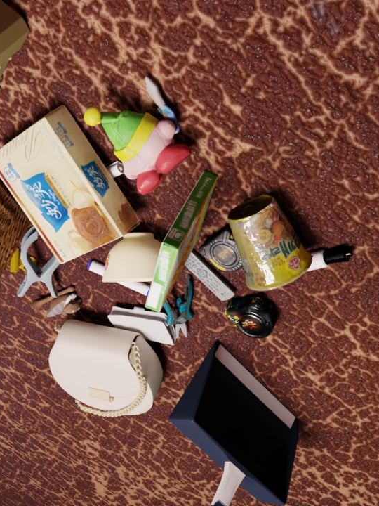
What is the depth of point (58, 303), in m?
1.204
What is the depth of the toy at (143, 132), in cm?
86.5
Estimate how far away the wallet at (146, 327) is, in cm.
117.4
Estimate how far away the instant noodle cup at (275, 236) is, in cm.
89.6
